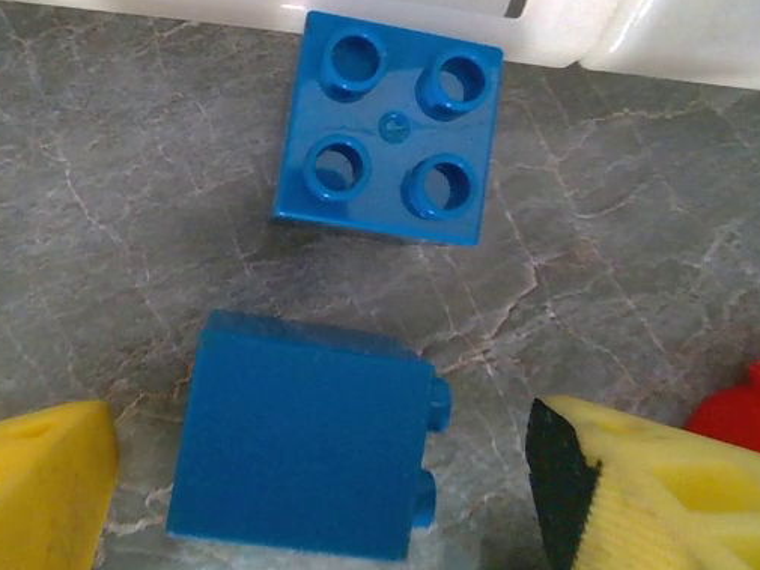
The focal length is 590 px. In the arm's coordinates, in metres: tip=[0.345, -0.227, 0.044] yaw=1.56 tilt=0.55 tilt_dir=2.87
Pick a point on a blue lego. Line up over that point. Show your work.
Blue lego: at (310, 418)
Where the gripper would land: (316, 429)
Error right in the picture ≈ -0.001 m
Error up in the picture ≈ 0.002 m
Picture right, in the arm's axes = (cos(yaw), sin(yaw)) = (cos(1.56), sin(1.56)) = (0.011, 1.000)
Picture up, in the arm's axes = (-sin(yaw), cos(yaw)) = (-1.000, 0.011)
Move = error right · picture right + error up · picture up = -0.001 · (0.011, 1.000) + 0.002 · (-1.000, 0.011) = (-0.002, -0.001) m
Target = tip + move = (0.345, -0.227) + (-0.002, -0.001) = (0.343, -0.228) m
Length of the move = √((-0.002)² + (-0.001)²) = 0.002 m
Lined up before moving (within 0.02 m)? 0.002 < 0.02, so yes
